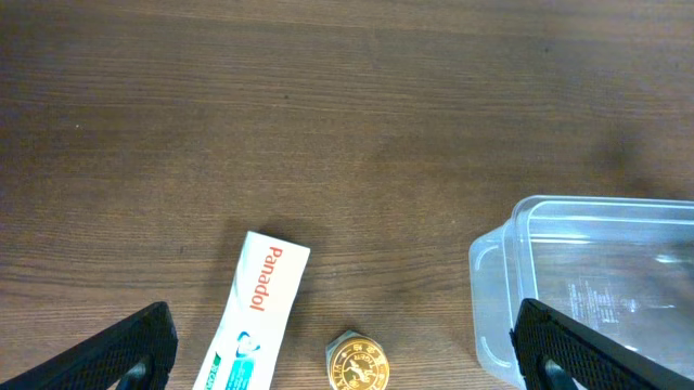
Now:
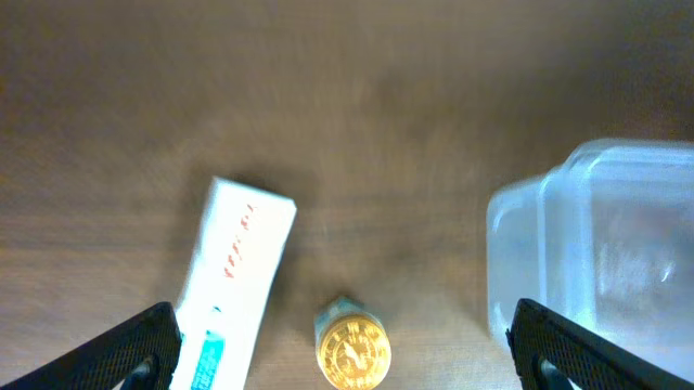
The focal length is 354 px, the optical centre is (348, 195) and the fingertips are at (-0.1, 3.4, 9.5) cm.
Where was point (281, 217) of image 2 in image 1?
[297, 256]
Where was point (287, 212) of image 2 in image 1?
[303, 252]
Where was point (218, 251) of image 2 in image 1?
[247, 287]
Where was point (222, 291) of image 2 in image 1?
[251, 321]
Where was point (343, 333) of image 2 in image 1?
[348, 351]
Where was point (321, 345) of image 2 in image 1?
[331, 363]
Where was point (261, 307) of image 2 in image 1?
[282, 331]
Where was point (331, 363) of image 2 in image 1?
[339, 377]
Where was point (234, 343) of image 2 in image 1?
[260, 365]
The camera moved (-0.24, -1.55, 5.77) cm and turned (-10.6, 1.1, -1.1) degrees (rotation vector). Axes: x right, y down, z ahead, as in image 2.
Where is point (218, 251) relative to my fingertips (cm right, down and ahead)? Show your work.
Same point in image 1: (247, 287)
Lens distortion: small
Corrected for the turn = (247, 287) rotated by (10.6, -1.1, 1.1) degrees = (242, 218)
Disparity in y = 218 - 251 = -33 px
Pixels from centre = 218 - 195 = 23 px
Depth = (focal length × move down - pixels from centre × move ahead) / disparity = (354 × (-1.55) - 23 × 5.77) / (-33) = (-548.7 - 132.71) / (-33) = -681.41 / (-33) = 20.6 cm
Right of the camera = (x - centre x) × depth / focal length = (218 - 348) × 20.6 / 354 = -7.6 cm
Down from the camera = (y - centre y) × depth / focal length = (251 - 195) × 20.6 / 354 = 3.3 cm
Offset = (right, down, depth) - fingertips = (-7.6, 3.3, 20.6) - (-0.1, 3.4, 9.5) = (-7.5, -0.1, 11.1) cm
Between the fingers? no
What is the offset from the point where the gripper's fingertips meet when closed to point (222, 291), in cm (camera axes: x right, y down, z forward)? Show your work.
Same point in image 1: (251, 321)
Lens distortion: small
Corrected for the turn = (251, 321) rotated by (10.6, -1.1, 1.1) degrees = (247, 250)
Disparity in y = 250 - 291 = -41 px
Pixels from centre = 250 - 195 = 55 px
Depth = (focal length × move down - pixels from centre × move ahead) / disparity = (354 × (-1.55) - 55 × 5.77) / (-41) = (-548.7 - 317.35) / (-41) = -866.05 / (-41) = 21.1 cm
Right of the camera = (x - centre x) × depth / focal length = (222 - 348) × 21.1 / 354 = -7.5 cm
Down from the camera = (y - centre y) × depth / focal length = (291 - 195) × 21.1 / 354 = 5.7 cm
Offset = (right, down, depth) - fingertips = (-7.5, 5.7, 21.1) - (-0.1, 3.4, 9.5) = (-7.4, 2.3, 11.6) cm
Between the fingers? no
